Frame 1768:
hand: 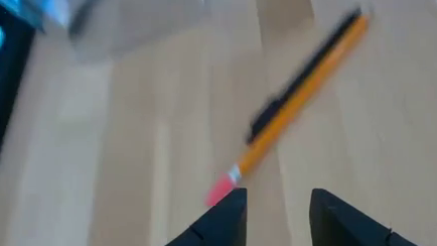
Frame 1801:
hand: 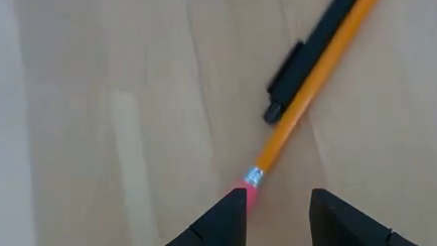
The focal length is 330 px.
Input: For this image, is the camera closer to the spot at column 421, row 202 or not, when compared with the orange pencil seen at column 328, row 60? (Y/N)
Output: Y
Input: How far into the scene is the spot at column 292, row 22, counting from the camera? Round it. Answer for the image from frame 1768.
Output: 0.28 metres
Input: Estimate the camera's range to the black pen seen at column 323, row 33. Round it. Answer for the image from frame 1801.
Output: 0.15 metres
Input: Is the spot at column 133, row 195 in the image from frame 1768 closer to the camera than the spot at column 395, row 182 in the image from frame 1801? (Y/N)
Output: N
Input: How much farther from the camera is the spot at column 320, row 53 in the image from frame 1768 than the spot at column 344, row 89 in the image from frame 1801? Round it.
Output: 0.10 metres
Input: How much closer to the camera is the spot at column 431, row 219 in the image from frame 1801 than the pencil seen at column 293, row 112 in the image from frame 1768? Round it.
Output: 0.11 metres
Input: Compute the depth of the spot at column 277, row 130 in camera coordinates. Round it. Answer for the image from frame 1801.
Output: 0.15 metres
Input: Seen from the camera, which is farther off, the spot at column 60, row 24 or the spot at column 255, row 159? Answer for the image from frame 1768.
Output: The spot at column 60, row 24
